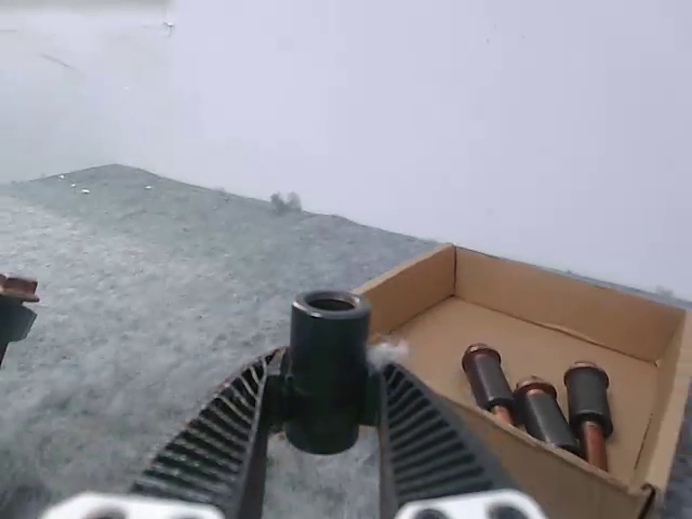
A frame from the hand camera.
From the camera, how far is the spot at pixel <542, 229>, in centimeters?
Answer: 41cm
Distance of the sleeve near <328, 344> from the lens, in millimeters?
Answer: 102mm
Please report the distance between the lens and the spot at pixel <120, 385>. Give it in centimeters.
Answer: 24cm
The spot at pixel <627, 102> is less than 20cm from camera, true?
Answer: nope
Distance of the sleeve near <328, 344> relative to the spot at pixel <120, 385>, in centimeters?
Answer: 19cm
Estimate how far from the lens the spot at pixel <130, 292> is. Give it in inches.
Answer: 13in
